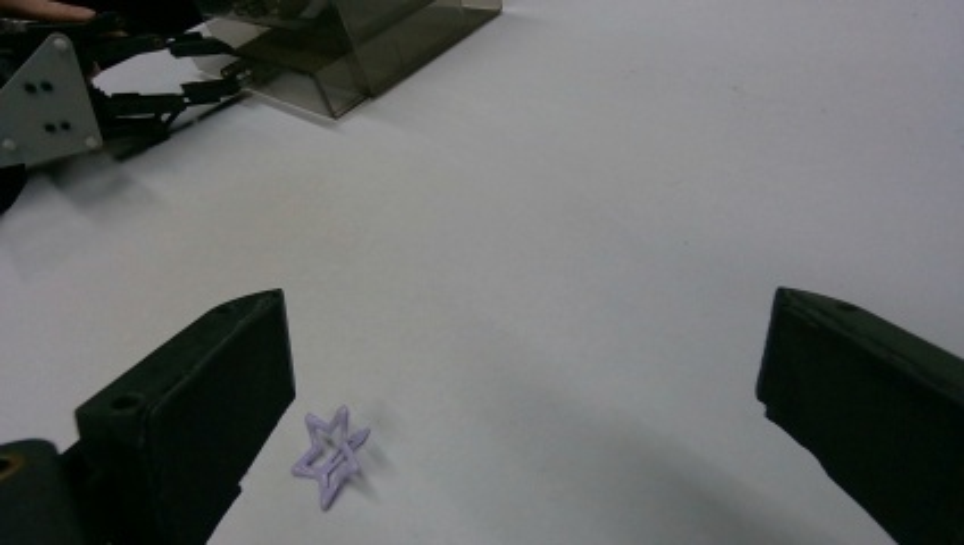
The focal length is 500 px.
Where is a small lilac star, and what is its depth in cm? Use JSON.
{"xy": [339, 466], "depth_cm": 15.1}
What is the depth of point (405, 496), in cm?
14.1
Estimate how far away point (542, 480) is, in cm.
13.6
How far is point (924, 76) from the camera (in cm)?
21.7
